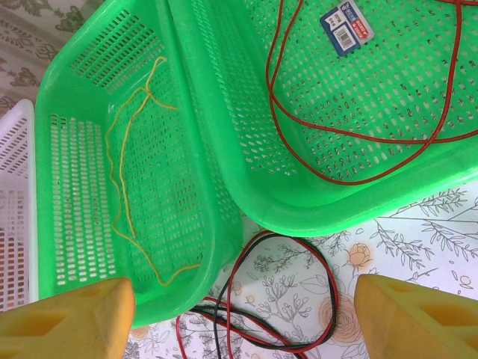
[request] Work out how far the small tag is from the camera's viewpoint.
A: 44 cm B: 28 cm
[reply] B
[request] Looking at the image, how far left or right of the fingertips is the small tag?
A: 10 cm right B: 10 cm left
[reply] A
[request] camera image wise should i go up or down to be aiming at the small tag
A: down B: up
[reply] B
